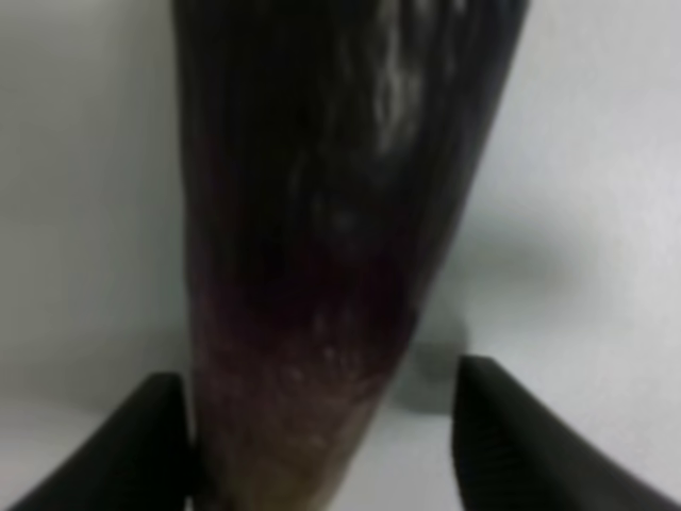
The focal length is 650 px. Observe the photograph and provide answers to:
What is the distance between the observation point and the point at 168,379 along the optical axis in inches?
4.69

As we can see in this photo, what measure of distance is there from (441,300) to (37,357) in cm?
7.8

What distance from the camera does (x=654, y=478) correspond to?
0.473 ft

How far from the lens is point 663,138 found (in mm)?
116

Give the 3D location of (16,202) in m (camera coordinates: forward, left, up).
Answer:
(0.115, 0.058, 0.012)

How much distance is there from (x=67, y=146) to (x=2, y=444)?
0.06 metres

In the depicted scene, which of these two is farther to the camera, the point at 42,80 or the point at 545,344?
the point at 545,344

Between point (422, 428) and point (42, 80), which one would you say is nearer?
point (42, 80)

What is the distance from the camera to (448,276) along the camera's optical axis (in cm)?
12.4

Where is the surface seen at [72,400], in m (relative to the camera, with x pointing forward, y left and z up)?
(0.130, 0.054, -0.026)

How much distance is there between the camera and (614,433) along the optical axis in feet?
0.46

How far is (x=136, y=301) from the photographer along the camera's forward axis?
123 mm

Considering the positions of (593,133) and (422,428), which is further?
(422,428)

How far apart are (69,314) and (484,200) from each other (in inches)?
3.15

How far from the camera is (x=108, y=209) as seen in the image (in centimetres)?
11.7

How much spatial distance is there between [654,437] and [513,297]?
0.05 m

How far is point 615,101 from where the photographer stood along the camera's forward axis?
0.11m

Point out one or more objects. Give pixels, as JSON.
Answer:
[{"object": "eggplant", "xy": [318, 267]}]
